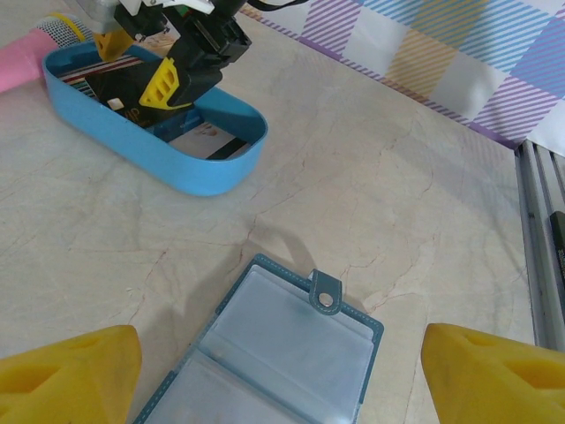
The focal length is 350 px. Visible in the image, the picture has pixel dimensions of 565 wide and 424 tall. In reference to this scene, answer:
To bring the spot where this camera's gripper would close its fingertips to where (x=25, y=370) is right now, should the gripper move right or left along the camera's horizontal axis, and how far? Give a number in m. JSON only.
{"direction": "left", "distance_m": 0.052}

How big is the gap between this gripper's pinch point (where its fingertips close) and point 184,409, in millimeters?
107

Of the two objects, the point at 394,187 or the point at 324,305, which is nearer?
the point at 324,305

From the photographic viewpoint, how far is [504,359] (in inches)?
2.74

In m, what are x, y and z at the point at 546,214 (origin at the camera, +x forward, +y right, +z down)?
(0.435, 0.342, 0.001)

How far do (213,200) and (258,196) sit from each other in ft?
0.135

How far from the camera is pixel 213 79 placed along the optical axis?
0.281 metres

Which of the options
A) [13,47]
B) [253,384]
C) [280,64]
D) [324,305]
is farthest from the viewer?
[280,64]

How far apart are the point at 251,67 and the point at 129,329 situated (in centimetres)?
44.6

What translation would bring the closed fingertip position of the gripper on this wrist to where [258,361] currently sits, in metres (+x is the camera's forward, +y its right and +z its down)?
(0.103, -0.012, 0.049)

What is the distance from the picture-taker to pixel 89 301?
20.2 centimetres

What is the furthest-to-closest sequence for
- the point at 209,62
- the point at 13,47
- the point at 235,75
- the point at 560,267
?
the point at 235,75 → the point at 560,267 → the point at 13,47 → the point at 209,62

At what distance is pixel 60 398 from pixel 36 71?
12.71 inches

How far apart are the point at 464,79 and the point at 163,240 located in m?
0.578

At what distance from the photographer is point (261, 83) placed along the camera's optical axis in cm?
44.9

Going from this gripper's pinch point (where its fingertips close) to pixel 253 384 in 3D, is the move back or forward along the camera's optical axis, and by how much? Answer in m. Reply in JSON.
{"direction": "forward", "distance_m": 0.093}

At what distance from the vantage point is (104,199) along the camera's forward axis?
25.4 centimetres

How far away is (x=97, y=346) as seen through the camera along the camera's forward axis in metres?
0.077

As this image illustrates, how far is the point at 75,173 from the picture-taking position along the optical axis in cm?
26.2

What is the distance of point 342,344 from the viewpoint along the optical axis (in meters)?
0.219

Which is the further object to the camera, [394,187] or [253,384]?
[394,187]

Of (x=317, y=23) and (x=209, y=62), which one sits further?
(x=317, y=23)

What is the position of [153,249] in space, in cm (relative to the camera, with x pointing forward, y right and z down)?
(23.7, -8.5, 2.5)

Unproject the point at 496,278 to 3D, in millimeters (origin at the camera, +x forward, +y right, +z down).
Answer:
(322, 206, 61)

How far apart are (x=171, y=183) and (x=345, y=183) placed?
0.173 metres

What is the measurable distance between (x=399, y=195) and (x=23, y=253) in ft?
1.074

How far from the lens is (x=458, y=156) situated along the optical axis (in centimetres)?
47.0
